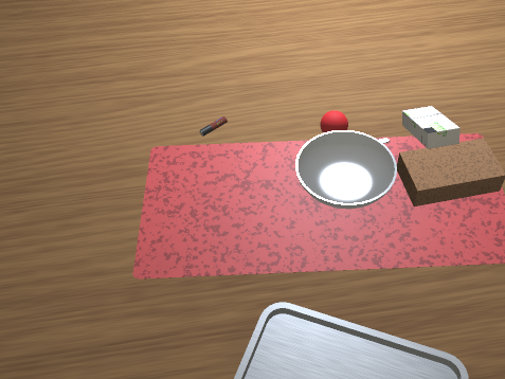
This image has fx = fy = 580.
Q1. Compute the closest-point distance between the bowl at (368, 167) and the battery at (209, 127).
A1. 139 mm

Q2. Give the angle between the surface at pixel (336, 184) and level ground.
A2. 0 degrees

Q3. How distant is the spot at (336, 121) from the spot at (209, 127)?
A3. 184 mm

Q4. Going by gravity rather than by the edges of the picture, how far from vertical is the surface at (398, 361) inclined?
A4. 90 degrees

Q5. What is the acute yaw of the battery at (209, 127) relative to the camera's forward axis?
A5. 54 degrees

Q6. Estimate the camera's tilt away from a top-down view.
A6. 40 degrees

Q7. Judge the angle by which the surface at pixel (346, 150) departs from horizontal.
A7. 38 degrees

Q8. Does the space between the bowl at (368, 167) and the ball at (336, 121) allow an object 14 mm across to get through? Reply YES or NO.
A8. NO

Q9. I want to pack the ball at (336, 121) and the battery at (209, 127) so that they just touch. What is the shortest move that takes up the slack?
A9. 138 mm

